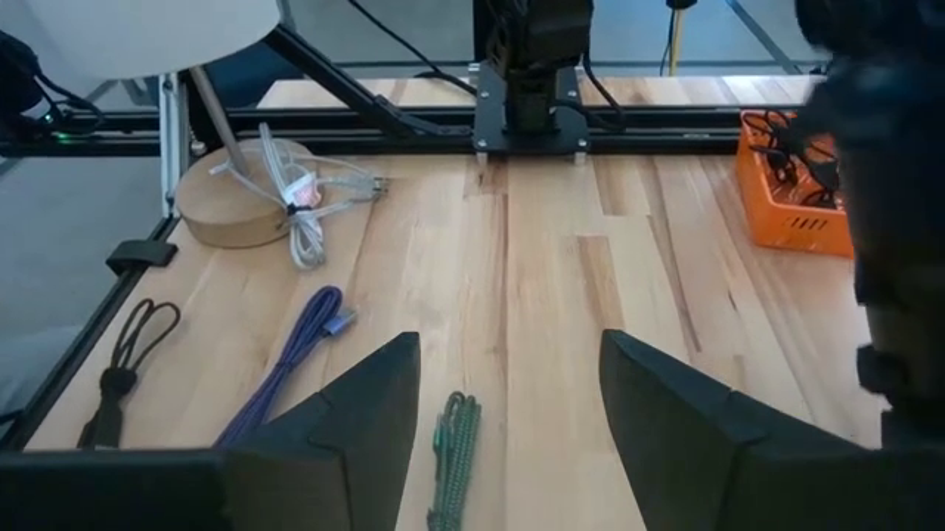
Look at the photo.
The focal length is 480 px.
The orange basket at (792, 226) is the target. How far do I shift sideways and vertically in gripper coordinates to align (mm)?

right 264 millimeters, then down 52 millimeters

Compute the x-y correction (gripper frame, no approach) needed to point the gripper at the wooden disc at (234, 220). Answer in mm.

left 223 millimeters, then down 56 millimeters

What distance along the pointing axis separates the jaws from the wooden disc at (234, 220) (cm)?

32.7 centimeters

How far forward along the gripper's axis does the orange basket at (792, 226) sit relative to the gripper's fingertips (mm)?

295 millimeters

